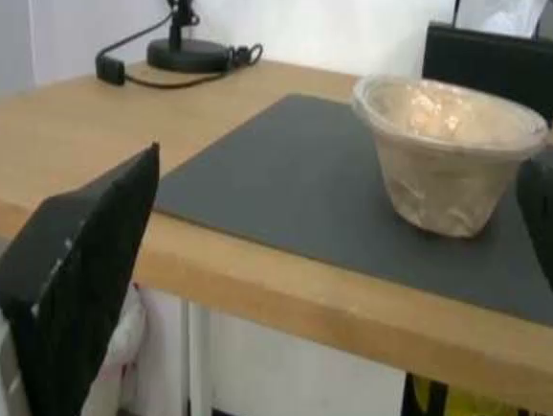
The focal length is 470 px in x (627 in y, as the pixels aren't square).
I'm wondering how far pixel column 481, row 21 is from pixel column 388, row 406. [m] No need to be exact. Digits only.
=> 0.68
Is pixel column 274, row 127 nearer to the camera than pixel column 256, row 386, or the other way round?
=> pixel column 274, row 127
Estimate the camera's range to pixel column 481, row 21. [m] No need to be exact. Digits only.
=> 0.70
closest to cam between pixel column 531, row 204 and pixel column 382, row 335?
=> pixel column 531, row 204
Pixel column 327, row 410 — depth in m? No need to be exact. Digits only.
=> 1.14
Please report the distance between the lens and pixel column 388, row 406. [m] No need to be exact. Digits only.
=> 1.08
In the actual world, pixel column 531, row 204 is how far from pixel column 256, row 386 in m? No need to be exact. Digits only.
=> 1.13
